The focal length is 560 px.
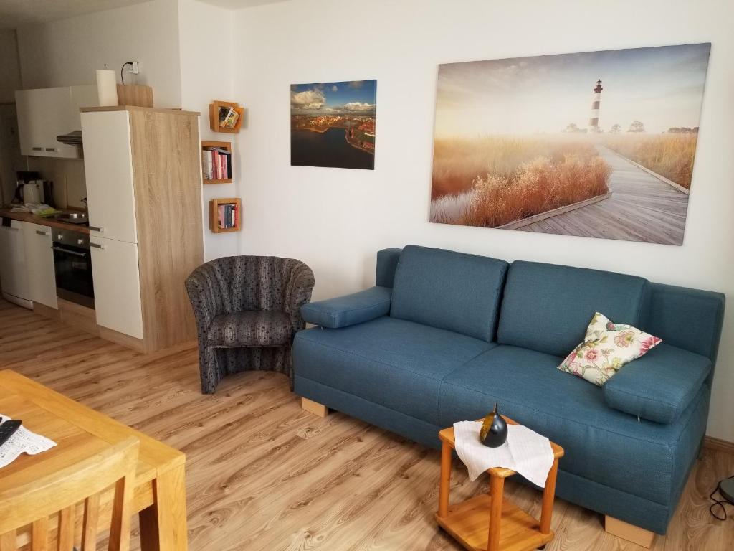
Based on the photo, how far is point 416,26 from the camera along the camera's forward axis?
345 cm

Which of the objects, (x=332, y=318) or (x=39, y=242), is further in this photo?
(x=39, y=242)

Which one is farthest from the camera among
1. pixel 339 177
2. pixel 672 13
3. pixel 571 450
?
pixel 339 177

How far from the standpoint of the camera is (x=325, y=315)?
310 centimetres

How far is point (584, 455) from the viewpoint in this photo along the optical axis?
218cm

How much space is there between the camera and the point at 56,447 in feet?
4.41

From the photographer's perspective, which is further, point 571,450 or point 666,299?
point 666,299

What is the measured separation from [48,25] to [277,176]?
2.69 m

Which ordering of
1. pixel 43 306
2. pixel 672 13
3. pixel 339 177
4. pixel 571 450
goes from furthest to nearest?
pixel 43 306, pixel 339 177, pixel 672 13, pixel 571 450

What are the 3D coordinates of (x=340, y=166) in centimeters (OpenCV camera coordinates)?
(-19, -77, 397)

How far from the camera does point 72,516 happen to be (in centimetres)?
101

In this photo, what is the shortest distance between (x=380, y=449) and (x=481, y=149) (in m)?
1.80

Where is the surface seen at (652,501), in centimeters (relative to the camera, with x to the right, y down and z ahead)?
(106, 84, 207)

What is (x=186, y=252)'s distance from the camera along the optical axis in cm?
412

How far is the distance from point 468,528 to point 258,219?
3061mm

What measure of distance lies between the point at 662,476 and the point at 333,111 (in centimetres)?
298

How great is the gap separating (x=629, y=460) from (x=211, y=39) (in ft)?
13.0

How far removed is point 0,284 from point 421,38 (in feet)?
15.1

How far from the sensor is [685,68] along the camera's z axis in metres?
2.65

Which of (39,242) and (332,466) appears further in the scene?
(39,242)

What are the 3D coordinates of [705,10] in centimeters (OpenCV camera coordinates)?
(157, -123, 259)

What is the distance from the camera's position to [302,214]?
14.0 ft

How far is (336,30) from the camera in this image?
3826mm
